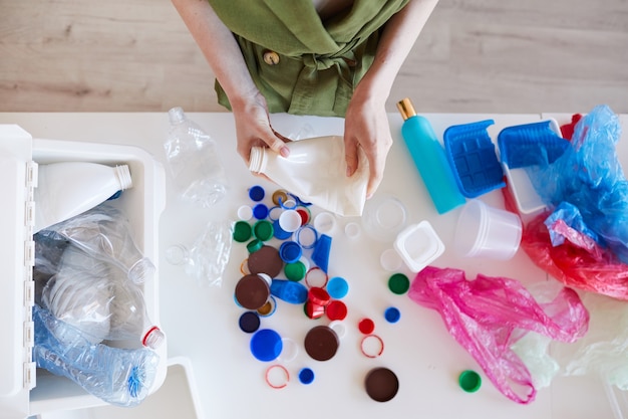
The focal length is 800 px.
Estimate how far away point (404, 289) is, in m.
1.46
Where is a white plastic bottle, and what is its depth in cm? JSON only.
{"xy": [316, 173], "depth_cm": 123.5}
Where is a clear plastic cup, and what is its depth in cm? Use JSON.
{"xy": [488, 231], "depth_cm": 145.0}
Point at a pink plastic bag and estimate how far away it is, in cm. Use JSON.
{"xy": [499, 321], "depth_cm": 145.0}
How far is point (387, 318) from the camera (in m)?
1.45
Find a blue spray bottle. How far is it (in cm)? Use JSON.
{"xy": [429, 159], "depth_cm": 146.8}
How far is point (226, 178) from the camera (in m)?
1.47
